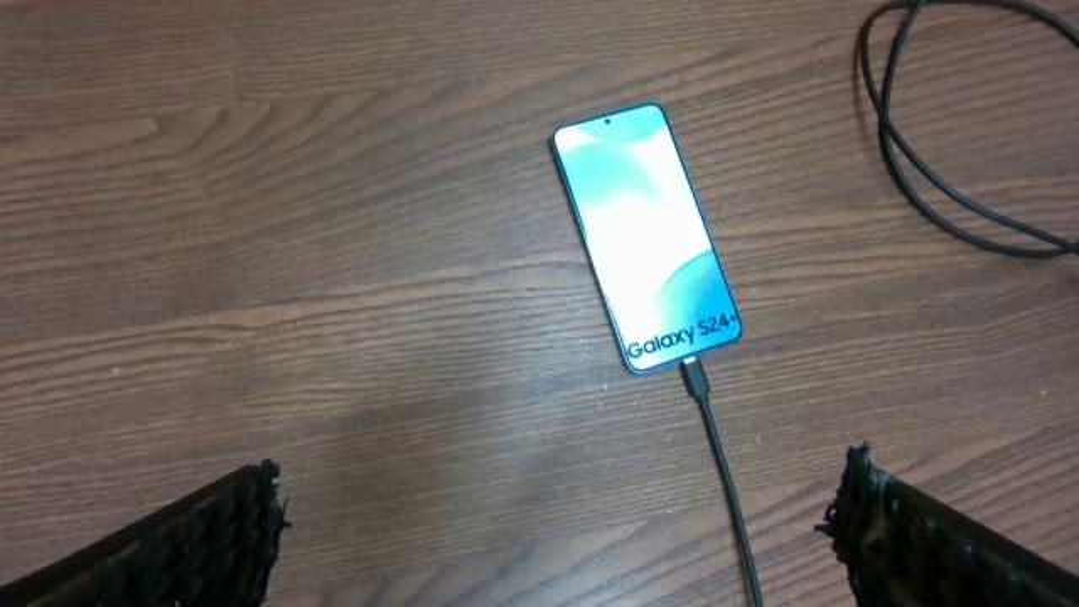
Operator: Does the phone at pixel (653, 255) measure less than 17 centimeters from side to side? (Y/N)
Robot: Y
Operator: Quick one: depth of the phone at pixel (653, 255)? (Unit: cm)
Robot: roughly 33.0 centimeters
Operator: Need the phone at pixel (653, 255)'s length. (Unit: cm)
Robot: roughly 15.5 centimeters
